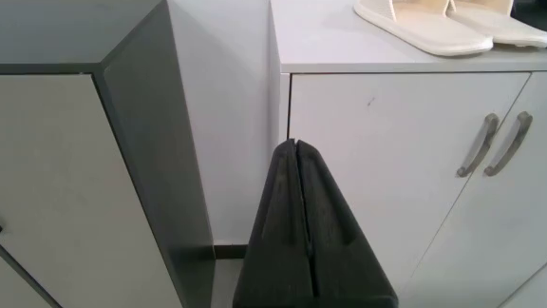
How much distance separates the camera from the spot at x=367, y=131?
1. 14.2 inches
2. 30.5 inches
1. 14.2 inches
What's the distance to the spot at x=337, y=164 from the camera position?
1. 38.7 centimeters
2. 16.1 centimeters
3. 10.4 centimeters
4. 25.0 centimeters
1. 38.7 centimeters
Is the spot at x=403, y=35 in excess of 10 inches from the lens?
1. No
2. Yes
2. Yes
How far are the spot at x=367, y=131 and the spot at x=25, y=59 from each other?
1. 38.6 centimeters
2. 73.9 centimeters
1. 38.6 centimeters
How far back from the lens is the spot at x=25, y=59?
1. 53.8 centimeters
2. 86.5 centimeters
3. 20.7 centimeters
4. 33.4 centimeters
4. 33.4 centimeters
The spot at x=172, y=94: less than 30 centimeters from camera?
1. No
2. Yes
1. No
